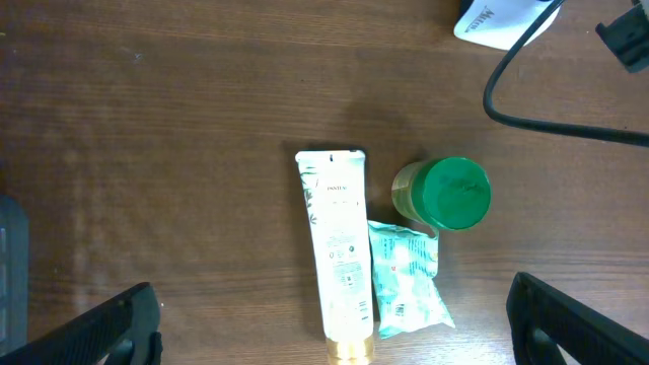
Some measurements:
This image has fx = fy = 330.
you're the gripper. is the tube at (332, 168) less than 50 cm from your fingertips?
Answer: Yes
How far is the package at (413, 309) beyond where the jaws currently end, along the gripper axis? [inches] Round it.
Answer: 7 in
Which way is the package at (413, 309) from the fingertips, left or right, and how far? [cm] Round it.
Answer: Right 9 cm
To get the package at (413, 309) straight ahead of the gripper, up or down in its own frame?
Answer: Down
